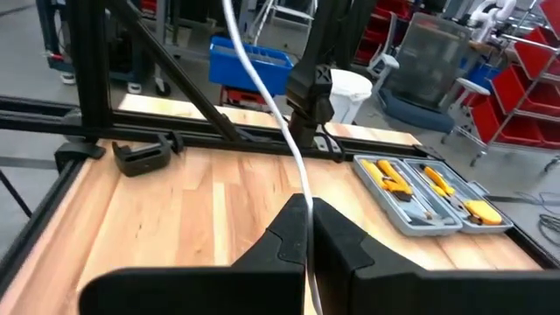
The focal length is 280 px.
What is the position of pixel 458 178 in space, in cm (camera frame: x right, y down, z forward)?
(39.0, 4.4, 61.9)

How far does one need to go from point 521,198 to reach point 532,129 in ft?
2.603

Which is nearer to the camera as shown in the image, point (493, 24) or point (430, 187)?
point (430, 187)

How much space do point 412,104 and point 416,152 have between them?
61.23 inches

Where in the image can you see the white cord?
(271, 105)

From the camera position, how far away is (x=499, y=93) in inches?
104.84

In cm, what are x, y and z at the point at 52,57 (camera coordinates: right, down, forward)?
(-157.4, -69.9, 192.5)

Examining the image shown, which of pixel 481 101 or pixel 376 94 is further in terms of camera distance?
pixel 481 101

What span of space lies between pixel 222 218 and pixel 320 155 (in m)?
0.264

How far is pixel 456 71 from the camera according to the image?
7.508 feet

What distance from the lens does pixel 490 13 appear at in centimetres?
270.3

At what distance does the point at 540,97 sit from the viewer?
2.575 m

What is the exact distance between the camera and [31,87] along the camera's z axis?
1875 millimetres

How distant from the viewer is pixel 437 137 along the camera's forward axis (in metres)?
3.138

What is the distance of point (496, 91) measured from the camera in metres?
2.698

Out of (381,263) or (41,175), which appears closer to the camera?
(381,263)

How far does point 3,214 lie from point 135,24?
121.0 centimetres

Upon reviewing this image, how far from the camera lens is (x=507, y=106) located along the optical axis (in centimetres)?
254.0
